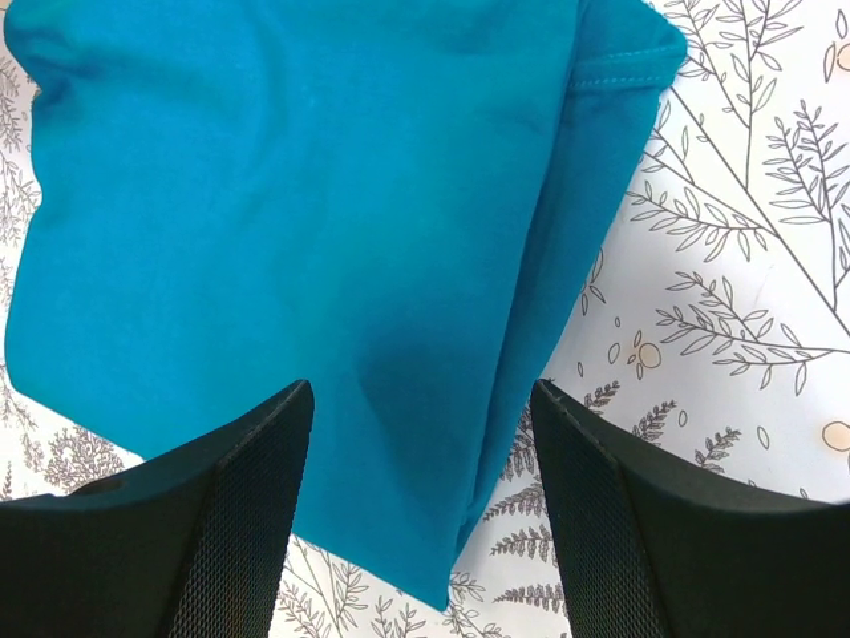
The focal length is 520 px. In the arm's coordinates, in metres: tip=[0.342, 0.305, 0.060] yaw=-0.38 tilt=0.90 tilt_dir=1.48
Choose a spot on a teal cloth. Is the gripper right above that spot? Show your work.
Teal cloth: pixel (359, 198)
Spot straight below the gripper: (439, 384)
Offset right in the image ≈ -0.028 m
Offset up in the image ≈ 0.060 m
Image right, in the arm's axes = (cos(yaw), sin(yaw)) = (cos(-0.38), sin(-0.38)) = (0.929, -0.371)
Image up, in the arm's axes = (-sin(yaw), cos(yaw)) = (0.371, 0.929)
Move = offset right * image right + offset up * image up = -0.028 * (0.929, -0.371) + 0.060 * (0.371, 0.929) = (-0.004, 0.066) m
Target = tip + move = (0.342, 0.305) + (-0.004, 0.066) = (0.338, 0.371) m
Distance to move = sqrt((-0.004)^2 + 0.066^2) = 0.066 m
Lined up (within 0.02 m)? 0.066 >= 0.02, so no
